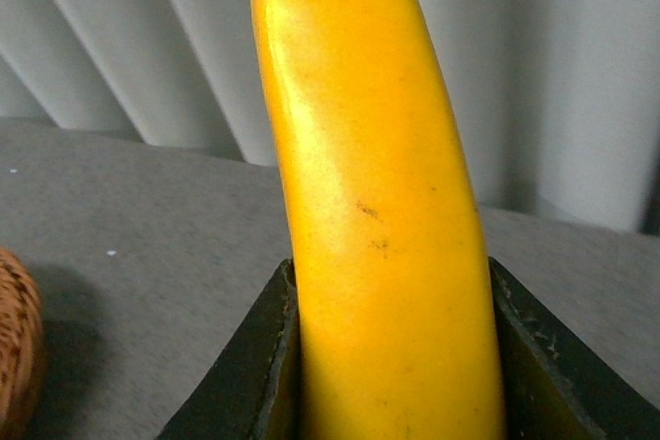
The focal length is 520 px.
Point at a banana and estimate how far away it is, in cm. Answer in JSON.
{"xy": [364, 202], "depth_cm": 7.7}
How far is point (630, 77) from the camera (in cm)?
29.6
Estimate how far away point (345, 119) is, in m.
0.080
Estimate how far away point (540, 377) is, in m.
0.068
